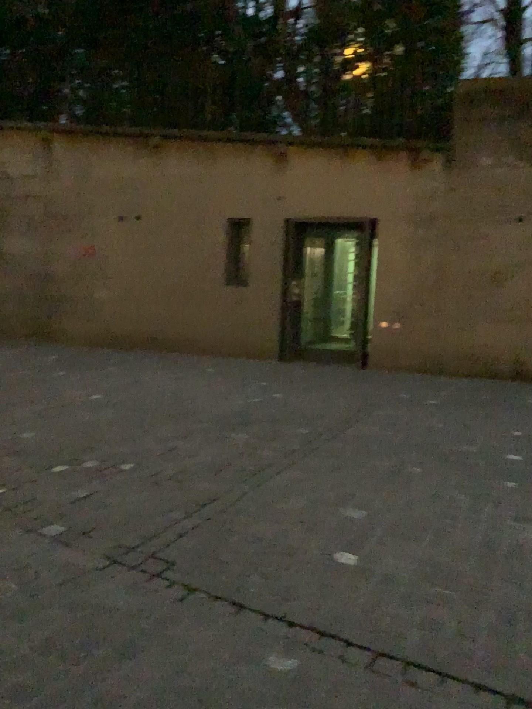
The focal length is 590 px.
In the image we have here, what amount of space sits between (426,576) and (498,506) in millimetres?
955

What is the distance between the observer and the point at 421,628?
212cm

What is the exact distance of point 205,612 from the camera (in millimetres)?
2158

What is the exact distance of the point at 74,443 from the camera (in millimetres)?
4090

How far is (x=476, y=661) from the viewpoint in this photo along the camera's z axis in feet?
6.43

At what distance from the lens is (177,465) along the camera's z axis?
12.2 ft

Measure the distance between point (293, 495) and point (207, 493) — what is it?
478 millimetres

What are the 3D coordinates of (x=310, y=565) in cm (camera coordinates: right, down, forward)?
(20, 94, 254)

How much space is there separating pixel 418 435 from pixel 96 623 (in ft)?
9.74

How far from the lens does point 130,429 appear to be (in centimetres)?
447

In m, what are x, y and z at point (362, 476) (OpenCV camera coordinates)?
(0.60, 0.79, 3.59)

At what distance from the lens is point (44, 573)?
236 cm

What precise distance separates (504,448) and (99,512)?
280 cm

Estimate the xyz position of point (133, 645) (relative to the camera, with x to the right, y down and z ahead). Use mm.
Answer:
(-430, 973, 1926)

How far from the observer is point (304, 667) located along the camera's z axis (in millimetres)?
1883

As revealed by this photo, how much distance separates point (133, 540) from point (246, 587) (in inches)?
25.1

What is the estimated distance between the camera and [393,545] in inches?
107
